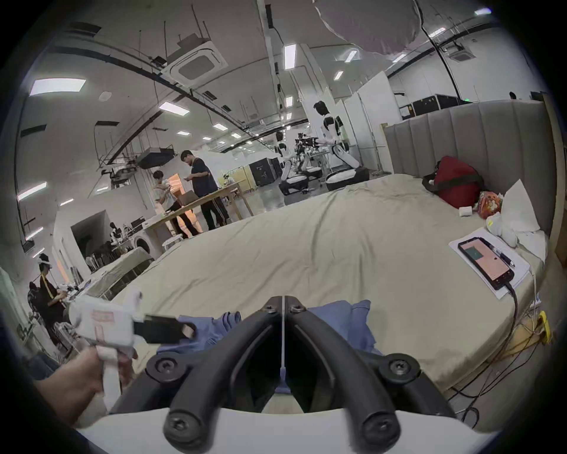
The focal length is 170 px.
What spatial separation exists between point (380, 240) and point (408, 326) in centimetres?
27.9

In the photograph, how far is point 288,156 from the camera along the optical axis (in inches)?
145.75

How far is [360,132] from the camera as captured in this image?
312.9cm

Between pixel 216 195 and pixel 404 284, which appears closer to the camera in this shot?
pixel 404 284

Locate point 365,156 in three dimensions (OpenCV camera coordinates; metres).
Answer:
(1.897, -1.639, 3.374)

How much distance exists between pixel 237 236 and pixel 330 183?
77.75 inches

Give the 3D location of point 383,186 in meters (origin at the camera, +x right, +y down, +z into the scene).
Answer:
(0.570, -0.234, 0.835)

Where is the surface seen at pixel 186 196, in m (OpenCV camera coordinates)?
(-1.497, -0.480, 2.283)

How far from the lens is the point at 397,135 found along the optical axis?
30.70 inches

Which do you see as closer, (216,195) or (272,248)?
(272,248)

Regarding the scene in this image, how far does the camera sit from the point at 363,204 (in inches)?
27.79

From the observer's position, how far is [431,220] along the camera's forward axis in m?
0.391

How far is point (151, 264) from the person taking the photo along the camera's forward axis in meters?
1.042

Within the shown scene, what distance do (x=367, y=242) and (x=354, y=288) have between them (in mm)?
179

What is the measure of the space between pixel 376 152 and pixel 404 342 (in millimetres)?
3585

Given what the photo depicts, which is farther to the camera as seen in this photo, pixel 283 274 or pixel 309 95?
pixel 309 95

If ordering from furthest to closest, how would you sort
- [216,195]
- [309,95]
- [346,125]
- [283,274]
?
[309,95]
[346,125]
[216,195]
[283,274]

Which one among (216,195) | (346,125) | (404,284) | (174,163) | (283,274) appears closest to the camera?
(404,284)

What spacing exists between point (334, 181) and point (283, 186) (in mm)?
1668

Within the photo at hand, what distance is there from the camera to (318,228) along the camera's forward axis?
64.9 centimetres

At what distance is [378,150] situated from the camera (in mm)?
2731

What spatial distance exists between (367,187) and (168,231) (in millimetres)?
3252

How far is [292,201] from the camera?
3.418 meters
